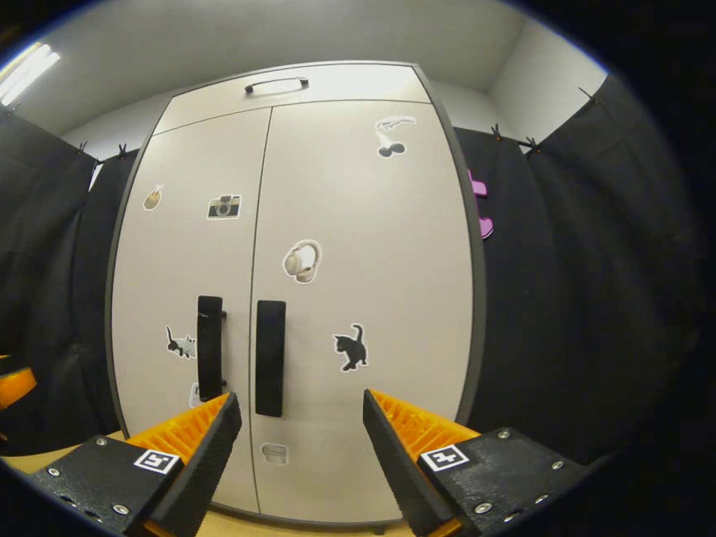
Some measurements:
Operator: I want to know how far point (x=408, y=252) is from the camera. Give it in millimeters.
Robot: 305 mm.
Operator: I want to know how far point (x=281, y=342) is from the camera. Give it in millimeters.
Robot: 252 mm.
Operator: I want to know how far the shoe cabinet at pixel (x=298, y=218) is from the camera. Give it in millimeters.
Robot: 311 mm.
